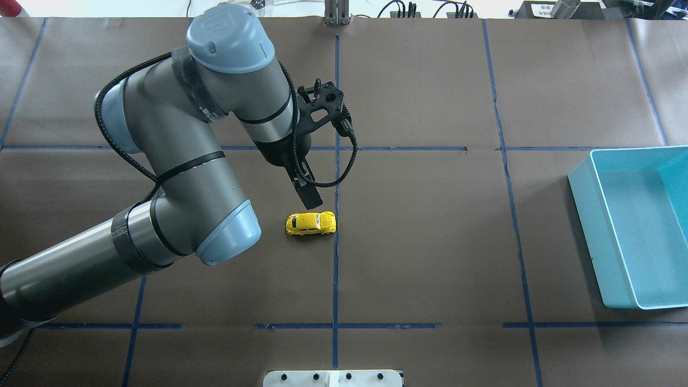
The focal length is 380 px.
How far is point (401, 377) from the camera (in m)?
0.718
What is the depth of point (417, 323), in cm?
76.0
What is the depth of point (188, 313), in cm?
76.3
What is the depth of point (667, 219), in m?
0.836
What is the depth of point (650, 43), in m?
1.024
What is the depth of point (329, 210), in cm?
82.7
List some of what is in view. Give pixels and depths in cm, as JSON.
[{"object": "aluminium frame post", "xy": [336, 12], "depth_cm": 99.2}, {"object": "black box with metal cylinder", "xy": [542, 9], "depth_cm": 110.2}, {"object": "red fire extinguisher", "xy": [8, 8], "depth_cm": 114.1}]
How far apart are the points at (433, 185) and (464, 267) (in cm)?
19.4
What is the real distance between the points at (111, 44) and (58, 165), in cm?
35.5
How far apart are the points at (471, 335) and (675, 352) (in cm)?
40.3
